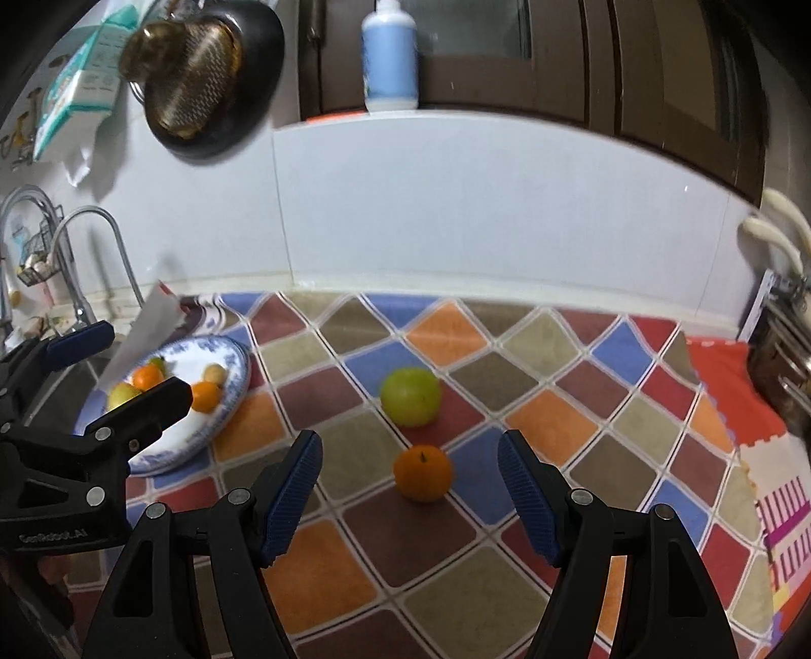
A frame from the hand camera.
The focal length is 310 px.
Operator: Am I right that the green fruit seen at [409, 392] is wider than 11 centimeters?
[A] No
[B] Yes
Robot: A
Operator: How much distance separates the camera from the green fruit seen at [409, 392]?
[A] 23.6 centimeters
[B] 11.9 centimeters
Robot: A
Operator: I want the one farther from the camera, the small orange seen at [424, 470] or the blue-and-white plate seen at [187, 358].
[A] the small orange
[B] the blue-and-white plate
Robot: B
